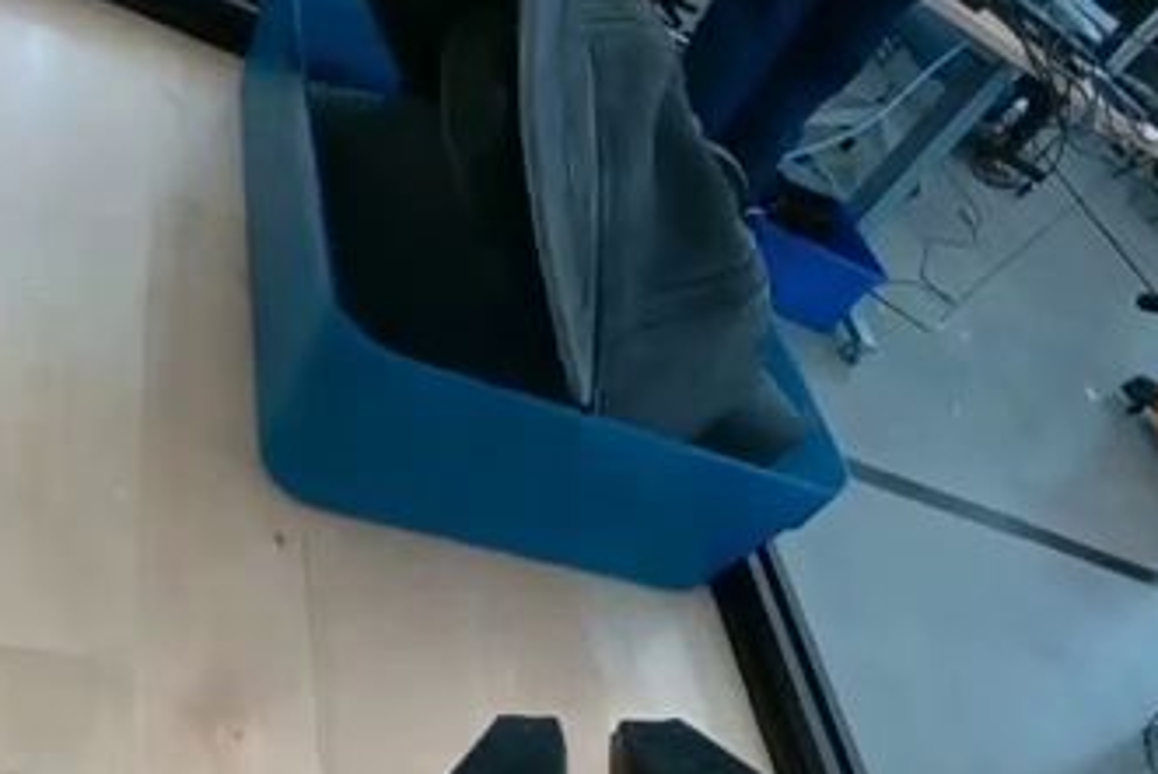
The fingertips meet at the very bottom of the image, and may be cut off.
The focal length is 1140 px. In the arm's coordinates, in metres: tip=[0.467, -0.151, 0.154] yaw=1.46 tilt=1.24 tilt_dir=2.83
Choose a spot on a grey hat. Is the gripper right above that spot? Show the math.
Grey hat: at (617, 236)
Where the gripper would land: below the image
Offset right in the image ≈ 0.067 m
Offset up in the image ≈ 0.256 m
Image right, in the arm's axes = (cos(yaw), sin(yaw)) = (cos(1.46), sin(1.46)) = (0.111, 0.994)
Image up, in the arm's axes = (-sin(yaw), cos(yaw)) = (-0.994, 0.111)
Move = offset right × image right + offset up × image up = 0.067 × (0.111, 0.994) + 0.256 × (-0.994, 0.111) = (-0.247, 0.095) m
New position = tip + move = (0.467, -0.151) + (-0.247, 0.095) = (0.220, -0.056) m
Distance to move = √((-0.247)² + 0.095²) = 0.265 m
Lined up (within 0.02 m)? 0.265 ≥ 0.02, so no
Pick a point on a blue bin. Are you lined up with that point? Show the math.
Blue bin: at (505, 478)
Where the gripper would land: below the image
Offset right in the image ≈ 0.057 m
Offset up in the image ≈ 0.191 m
Image right, in the arm's axes = (cos(yaw), sin(yaw)) = (cos(1.46), sin(1.46)) = (0.111, 0.994)
Image up, in the arm's axes = (-sin(yaw), cos(yaw)) = (-0.994, 0.111)
Move = offset right × image right + offset up × image up = 0.057 × (0.111, 0.994) + 0.191 × (-0.994, 0.111) = (-0.184, 0.078) m
New position = tip + move = (0.467, -0.151) + (-0.184, 0.078) = (0.283, -0.073) m
Distance to move = √((-0.184)² + 0.078²) = 0.200 m
Lined up (within 0.02 m)? 0.200 ≥ 0.02, so no
